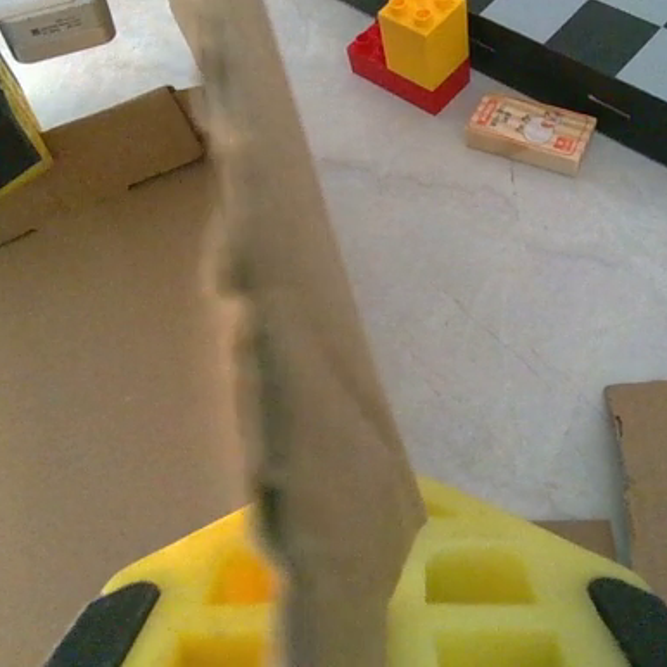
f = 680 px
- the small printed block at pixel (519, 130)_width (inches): 1.2
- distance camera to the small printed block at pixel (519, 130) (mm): 342
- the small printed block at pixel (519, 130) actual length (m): 0.059
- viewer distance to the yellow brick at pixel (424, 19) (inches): 12.9
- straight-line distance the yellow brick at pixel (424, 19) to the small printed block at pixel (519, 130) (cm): 7.2
